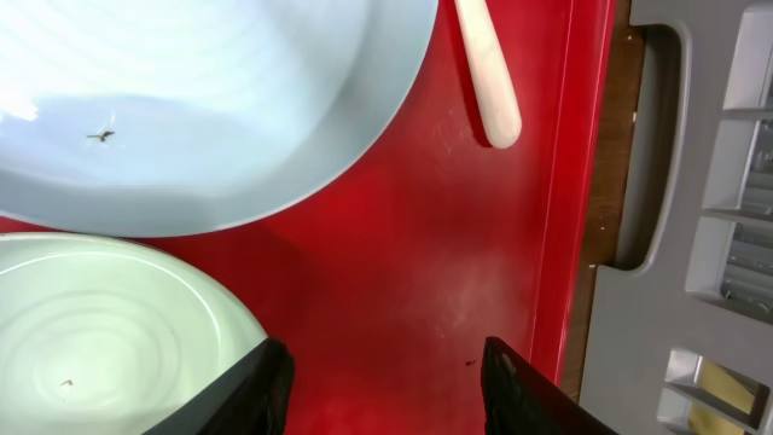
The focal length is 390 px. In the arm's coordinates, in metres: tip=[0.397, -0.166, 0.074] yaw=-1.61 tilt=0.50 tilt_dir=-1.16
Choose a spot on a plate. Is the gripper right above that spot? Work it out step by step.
Plate: pixel (218, 110)
Going straight down, the gripper lands at: (300, 255)
Offset right in the image ≈ -0.028 m
Offset up in the image ≈ 0.059 m
Image right, in the arm's axes = (cos(yaw), sin(yaw)) = (cos(-1.61), sin(-1.61)) = (-0.039, -0.999)
Image up, in the arm's axes = (-sin(yaw), cos(yaw)) = (0.999, -0.039)
Move = offset right · image right + offset up · image up = -0.028 · (-0.039, -0.999) + 0.059 · (0.999, -0.039) = (0.060, 0.026) m
New position = tip + move = (0.397, -0.166) + (0.060, 0.026) = (0.457, -0.140) m
Length of the move = √(0.060² + 0.026²) = 0.065 m
Lined up (within 0.02 m)? 0.065 ≥ 0.02, so no
